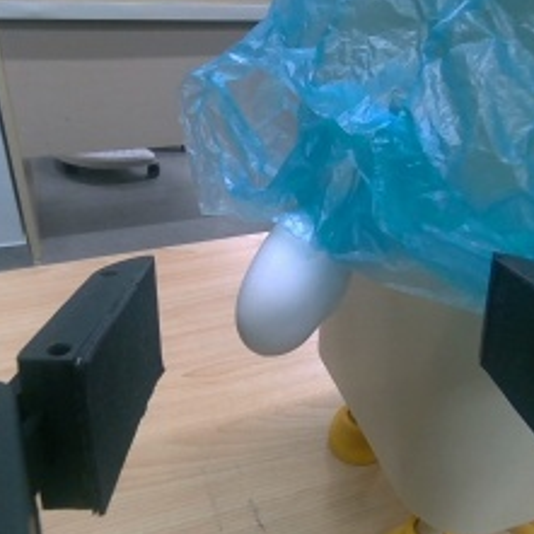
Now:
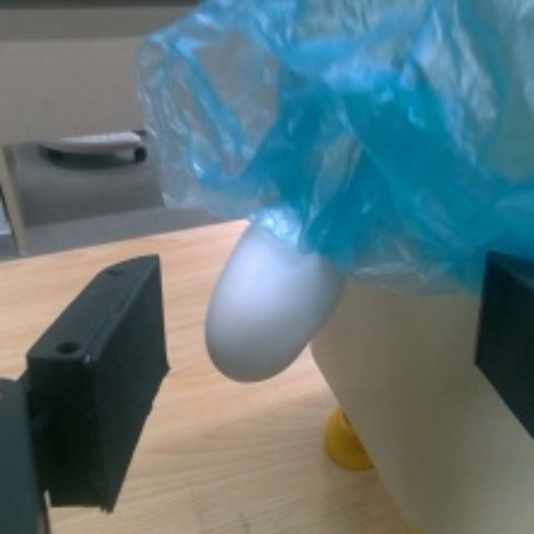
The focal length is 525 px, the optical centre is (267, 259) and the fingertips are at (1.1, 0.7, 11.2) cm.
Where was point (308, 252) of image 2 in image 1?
[319, 249]
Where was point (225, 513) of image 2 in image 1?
[237, 499]
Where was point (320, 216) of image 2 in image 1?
[328, 220]
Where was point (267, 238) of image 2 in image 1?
[286, 236]
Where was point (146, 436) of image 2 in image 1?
[163, 428]
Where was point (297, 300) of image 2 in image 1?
[311, 288]
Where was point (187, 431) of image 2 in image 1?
[201, 425]
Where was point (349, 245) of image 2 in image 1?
[352, 246]
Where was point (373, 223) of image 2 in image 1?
[369, 225]
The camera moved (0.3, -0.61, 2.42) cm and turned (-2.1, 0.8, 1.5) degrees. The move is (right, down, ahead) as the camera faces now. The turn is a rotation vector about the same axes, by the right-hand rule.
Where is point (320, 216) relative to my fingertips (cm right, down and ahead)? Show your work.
In image 1: (328, 220)
Lens distortion: small
Corrected for the turn = (328, 220) rotated by (2.1, -0.8, -1.5) degrees = (319, 199)
Parallax in y = 199 - 216 = -17 px
Pixels from centre = 199 - 259 = -60 px
Depth = (focal length * move down - pixels from centre * move ahead) / parallax = (525 * (-0.61) - (-60) * 2.42) / (-17) = (-320.25 - (-145.2)) / (-17) = -175.05 / (-17) = 10.3 cm
Right of the camera = (x - centre x) * depth / focal length = (320 - 267) * 10.3 / 525 = 1.0 cm
Down from the camera = (y - centre y) * depth / focal length = (216 - 259) * 10.3 / 525 = -0.8 cm
Offset = (right, down, depth) - fingertips = (1.0, -0.8, 10.3) - (1.1, 0.7, 11.2) = (-0.1, -1.5, -0.9) cm
Between the fingers? maybe
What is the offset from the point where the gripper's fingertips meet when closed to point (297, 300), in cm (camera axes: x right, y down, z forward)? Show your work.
In image 1: (311, 288)
Lens distortion: small
Corrected for the turn = (311, 288) rotated by (2.1, -0.8, -1.5) degrees = (304, 268)
Parallax in y = 268 - 300 = -32 px
Pixels from centre = 268 - 259 = 9 px
Depth = (focal length * move down - pixels from centre * move ahead) / parallax = (525 * (-0.61) - 9 * 2.42) / (-32) = (-320.25 - 21.78) / (-32) = -342.03 / (-32) = 10.7 cm
Right of the camera = (x - centre x) * depth / focal length = (297 - 267) * 10.7 / 525 = 0.6 cm
Down from the camera = (y - centre y) * depth / focal length = (300 - 259) * 10.7 / 525 = 0.8 cm
Offset = (right, down, depth) - fingertips = (0.6, 0.8, 10.7) - (1.1, 0.7, 11.2) = (-0.5, 0.1, -0.5) cm
Between the fingers? yes
